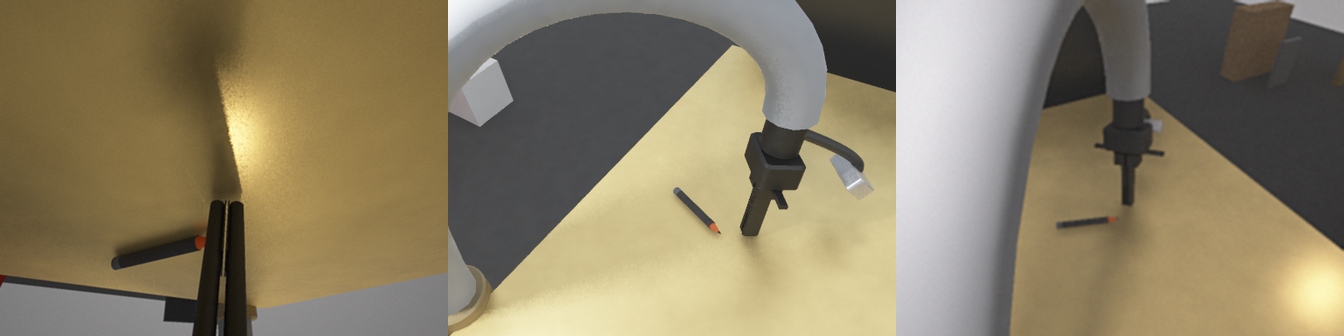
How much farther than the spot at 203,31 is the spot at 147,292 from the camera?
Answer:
250 millimeters
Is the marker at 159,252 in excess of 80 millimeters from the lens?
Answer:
Yes
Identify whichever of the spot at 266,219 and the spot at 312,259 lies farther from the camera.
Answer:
The spot at 312,259
